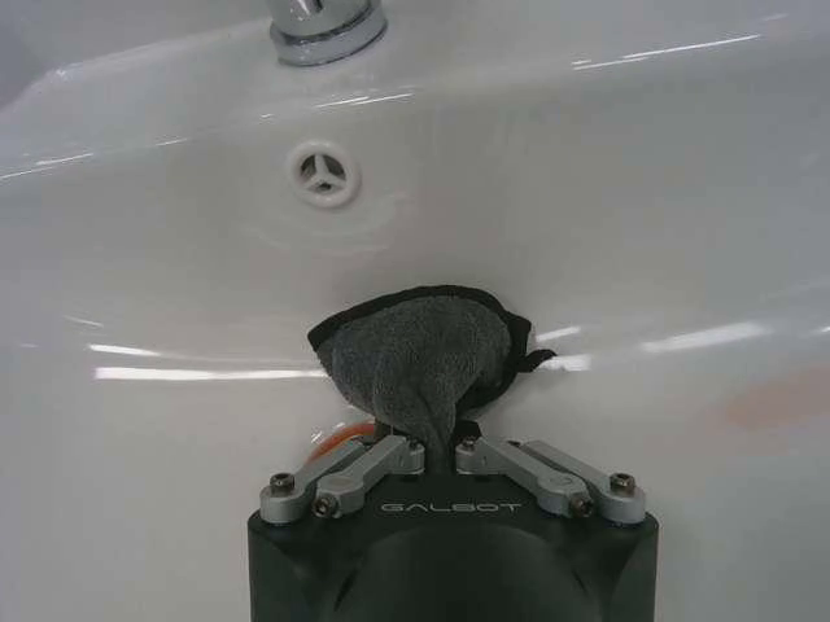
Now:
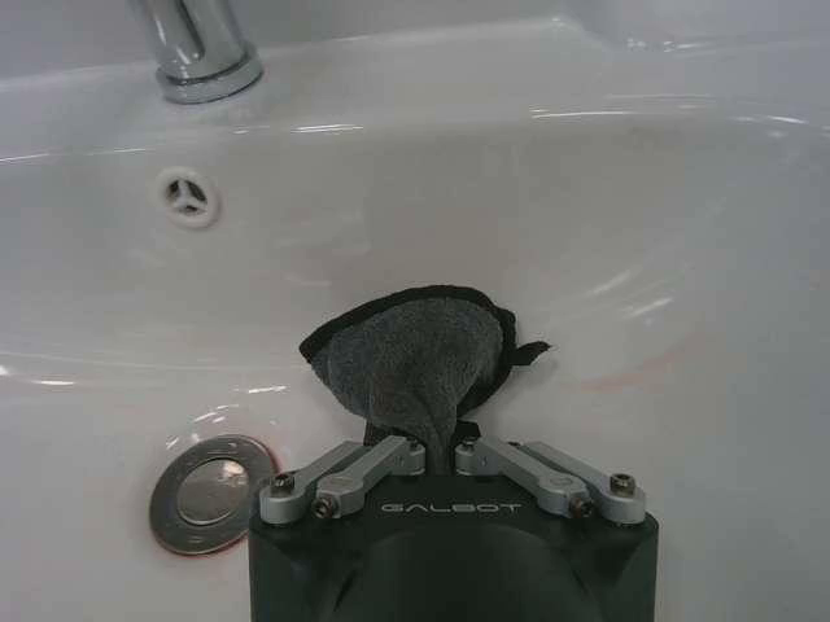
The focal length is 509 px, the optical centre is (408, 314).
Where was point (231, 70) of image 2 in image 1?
[353, 23]
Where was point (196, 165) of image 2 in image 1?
[335, 136]
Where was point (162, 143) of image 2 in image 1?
[292, 115]
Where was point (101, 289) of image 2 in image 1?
[227, 278]
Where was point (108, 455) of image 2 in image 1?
[254, 447]
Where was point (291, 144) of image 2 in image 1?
[439, 103]
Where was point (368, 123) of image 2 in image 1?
[532, 70]
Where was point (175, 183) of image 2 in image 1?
[311, 158]
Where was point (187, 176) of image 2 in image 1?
[325, 150]
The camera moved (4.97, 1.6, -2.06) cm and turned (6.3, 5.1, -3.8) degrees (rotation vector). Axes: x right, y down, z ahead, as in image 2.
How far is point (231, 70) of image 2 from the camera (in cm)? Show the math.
Match in image 1: (353, 23)
Lens distortion: small
Corrected for the turn = (353, 23) rotated by (-6.3, -5.1, 3.8) degrees = (328, 86)
Shift in x = 328 - 231 = 97 px
Pixels from centre = 328 - 408 = -80 px
Depth = (focal length · move right - pixels from centre · move ahead) / shift = (509 · 4.97 - (-80) · (-2.06)) / 97 = (2529.73 - 164.8) / 97 = 2364.93 / 97 = 24.4 cm
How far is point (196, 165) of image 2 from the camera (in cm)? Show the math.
Match in image 1: (335, 136)
Lens distortion: small
Corrected for the turn = (335, 136) rotated by (-6.3, -5.1, 3.8) degrees = (301, 189)
Shift in x = 301 - 196 = 105 px
Pixels from centre = 301 - 408 = -107 px
Depth = (focal length · move right - pixels from centre · move ahead) / shift = (509 · 4.97 - (-107) · (-2.06)) / 105 = (2529.73 - 220.42) / 105 = 2309.31 / 105 = 22.0 cm
